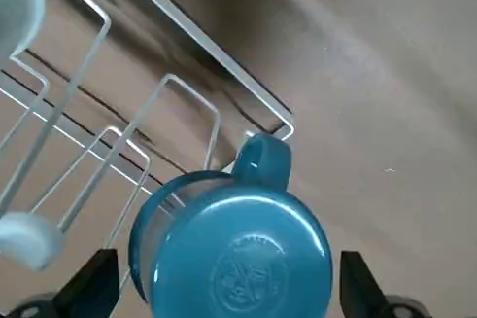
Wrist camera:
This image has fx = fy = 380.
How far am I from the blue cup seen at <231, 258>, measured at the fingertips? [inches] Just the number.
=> 1.3
